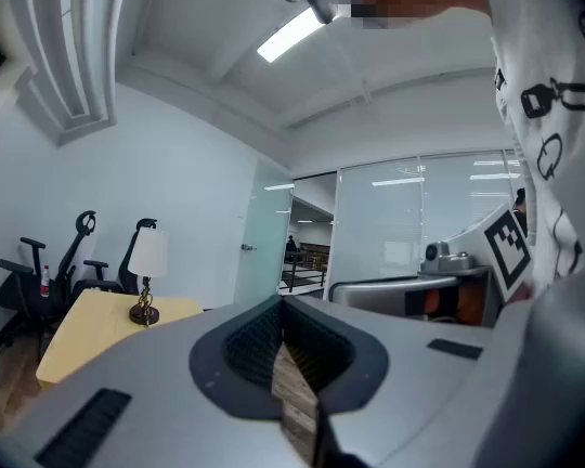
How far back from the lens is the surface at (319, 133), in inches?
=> The depth is 102.1 in.
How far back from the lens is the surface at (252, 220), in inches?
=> The depth is 91.1 in.
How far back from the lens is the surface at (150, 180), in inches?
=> The depth is 50.2 in.
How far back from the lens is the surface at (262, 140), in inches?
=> The depth is 97.1 in.
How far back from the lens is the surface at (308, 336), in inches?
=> The depth is 3.3 in.
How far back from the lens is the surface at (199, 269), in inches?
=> The depth is 70.1 in.
